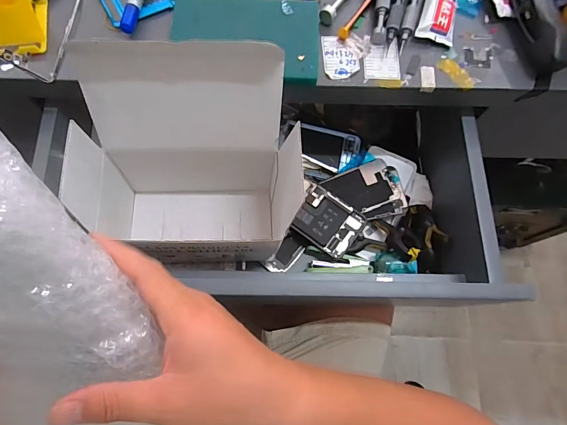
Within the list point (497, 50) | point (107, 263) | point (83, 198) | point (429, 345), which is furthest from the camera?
point (429, 345)

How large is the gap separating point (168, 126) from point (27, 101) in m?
0.21

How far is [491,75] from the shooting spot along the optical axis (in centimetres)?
42.8

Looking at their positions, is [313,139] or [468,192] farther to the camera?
[313,139]

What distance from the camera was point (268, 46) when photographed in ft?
1.04

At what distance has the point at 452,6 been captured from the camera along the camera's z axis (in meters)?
0.44

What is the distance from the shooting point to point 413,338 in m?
1.03

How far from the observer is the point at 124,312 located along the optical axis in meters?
0.22

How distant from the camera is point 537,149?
0.83m

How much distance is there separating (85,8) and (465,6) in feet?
1.50

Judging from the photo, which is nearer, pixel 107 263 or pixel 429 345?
pixel 107 263

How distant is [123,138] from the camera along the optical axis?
0.36 m

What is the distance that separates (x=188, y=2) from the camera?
15.82 inches

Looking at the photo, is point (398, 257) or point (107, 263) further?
point (398, 257)

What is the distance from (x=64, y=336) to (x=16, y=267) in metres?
0.05

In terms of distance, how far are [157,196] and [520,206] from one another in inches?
31.47

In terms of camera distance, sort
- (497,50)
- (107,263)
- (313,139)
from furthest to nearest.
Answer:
1. (313,139)
2. (497,50)
3. (107,263)

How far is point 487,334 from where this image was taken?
1.06 metres

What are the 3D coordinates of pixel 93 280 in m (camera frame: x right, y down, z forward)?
(-0.116, 0.042, 0.202)

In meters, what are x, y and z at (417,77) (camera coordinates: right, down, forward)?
(0.149, -0.152, 0.419)

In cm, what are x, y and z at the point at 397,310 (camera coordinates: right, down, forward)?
(32.7, 29.0, 105.5)

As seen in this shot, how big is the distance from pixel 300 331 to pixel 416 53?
1.326ft

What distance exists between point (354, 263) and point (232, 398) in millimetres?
313
